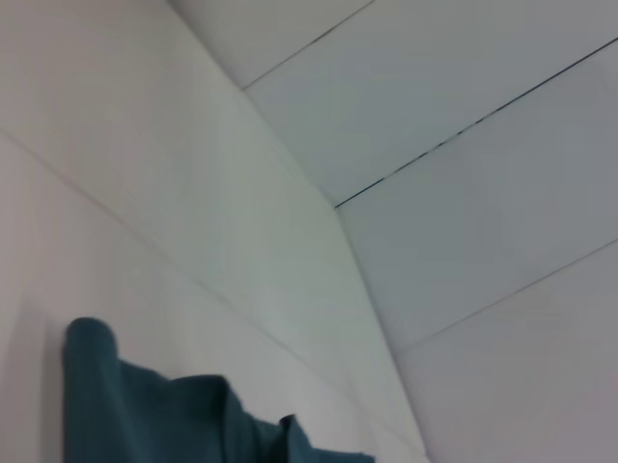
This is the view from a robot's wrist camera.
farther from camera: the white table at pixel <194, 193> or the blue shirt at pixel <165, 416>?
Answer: white table
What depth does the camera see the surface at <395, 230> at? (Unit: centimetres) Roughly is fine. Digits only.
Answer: 122
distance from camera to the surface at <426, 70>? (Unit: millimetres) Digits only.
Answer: 1113
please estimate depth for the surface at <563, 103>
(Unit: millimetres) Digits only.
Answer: 1150
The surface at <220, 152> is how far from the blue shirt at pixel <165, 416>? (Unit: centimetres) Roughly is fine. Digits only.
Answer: 47
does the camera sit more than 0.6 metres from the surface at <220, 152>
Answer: yes
